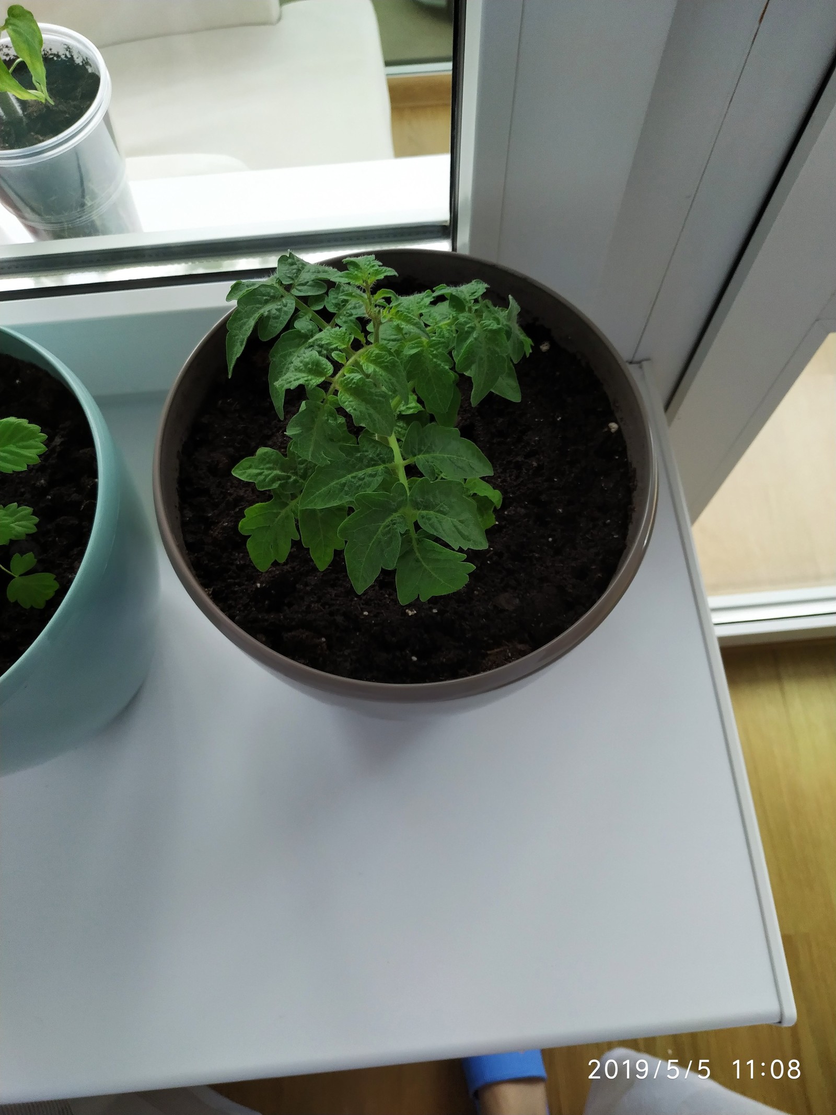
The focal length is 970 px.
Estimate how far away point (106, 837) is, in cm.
51.3
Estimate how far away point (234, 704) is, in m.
0.54
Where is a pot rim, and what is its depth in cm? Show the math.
Location: (447, 686)
Endpoints: (180, 579), (652, 525)
Span in pixels = sqrt((652 - 180)^2 + (579 - 525)^2) = 475 px
Actual span ≈ 20.5 cm
Depth = focal length * actual span / span in pixels = 970 * 20.5 / 475 = 41.9 cm
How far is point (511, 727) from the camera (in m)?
0.54
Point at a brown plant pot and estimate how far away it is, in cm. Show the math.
Location: (569, 338)
Endpoints: (176, 570), (640, 405)
Span in pixels = sqrt((640 - 176)^2 + (570 - 405)^2) = 492 px
Actual span ≈ 23.6 cm
Depth = focal length * actual span / span in pixels = 970 * 23.6 / 492 = 46.5 cm
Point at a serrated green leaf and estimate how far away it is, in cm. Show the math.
Location: (373, 535)
Endpoints: (355, 591), (398, 485)
Span in pixels = sqrt((398 - 355)^2 + (591 - 485)^2) = 114 px
Actual span ≈ 4.6 cm
Depth = focal length * actual span / span in pixels = 970 * 4.6 / 114 = 39.1 cm
